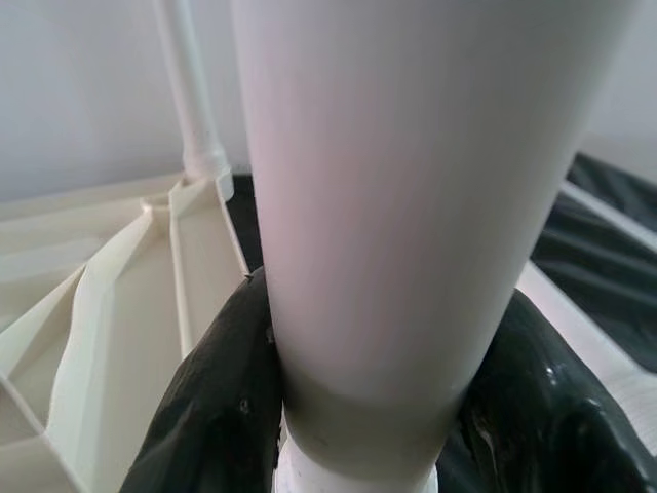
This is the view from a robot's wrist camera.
**What distance is there between the point at 293,373 and the point at 217,149? In millimetres, please. No need to be exact. Digits only.**
466

**How far is the point at 535,122 from me, looking through this camera? In millimetres, please. No need to be exact. Digits only.**
49

**Could you figure out which of the point at 293,373 and the point at 198,53 is farther away?**
point at 198,53

**Where along the depth axis is the point at 234,346, counting from the camera? In millimetres, please. No need to be exact. Digits only.**
62

**Tell me the distance from the viewpoint to the point at 157,53. In millimetres, please. No need to be exact. Digits only.**
440

**If I drew a straight line from the point at 170,135 to the point at 535,122, how long would it be? In millimetres, please. No need to be exact. Digits only.**
491

